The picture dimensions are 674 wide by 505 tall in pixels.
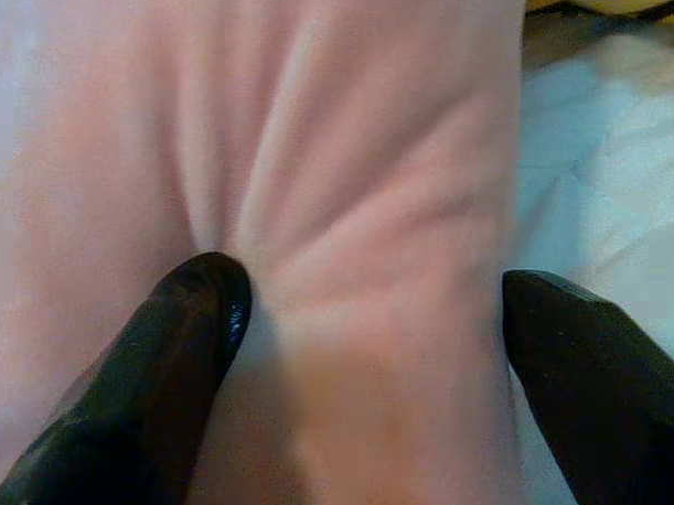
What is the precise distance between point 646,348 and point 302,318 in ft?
0.19

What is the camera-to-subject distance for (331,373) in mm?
89

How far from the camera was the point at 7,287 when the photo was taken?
85mm

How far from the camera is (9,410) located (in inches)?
3.19

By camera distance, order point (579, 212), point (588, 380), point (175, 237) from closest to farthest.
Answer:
point (588, 380) → point (175, 237) → point (579, 212)

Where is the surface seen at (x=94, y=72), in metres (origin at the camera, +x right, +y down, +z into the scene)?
(-0.048, -0.036, 0.088)

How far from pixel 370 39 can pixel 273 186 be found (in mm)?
35

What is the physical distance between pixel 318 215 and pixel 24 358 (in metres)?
0.06

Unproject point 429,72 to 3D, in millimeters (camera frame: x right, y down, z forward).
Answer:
(18, -35, 87)

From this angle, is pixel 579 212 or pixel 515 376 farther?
pixel 579 212

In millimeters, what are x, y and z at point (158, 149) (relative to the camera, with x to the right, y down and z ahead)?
(-36, -21, 90)

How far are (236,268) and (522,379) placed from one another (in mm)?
62

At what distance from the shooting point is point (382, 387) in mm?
87

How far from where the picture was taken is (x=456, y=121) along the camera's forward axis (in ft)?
0.30

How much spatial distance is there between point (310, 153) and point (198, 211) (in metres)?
0.03

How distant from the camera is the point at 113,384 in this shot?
60mm

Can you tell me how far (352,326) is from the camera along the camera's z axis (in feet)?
0.29

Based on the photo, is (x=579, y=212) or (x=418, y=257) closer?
(x=418, y=257)

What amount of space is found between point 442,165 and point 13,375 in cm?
9.1

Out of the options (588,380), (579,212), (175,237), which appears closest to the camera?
(588,380)

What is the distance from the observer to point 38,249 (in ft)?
0.28

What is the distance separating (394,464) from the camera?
8.5 centimetres

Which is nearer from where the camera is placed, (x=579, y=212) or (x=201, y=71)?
(x=201, y=71)
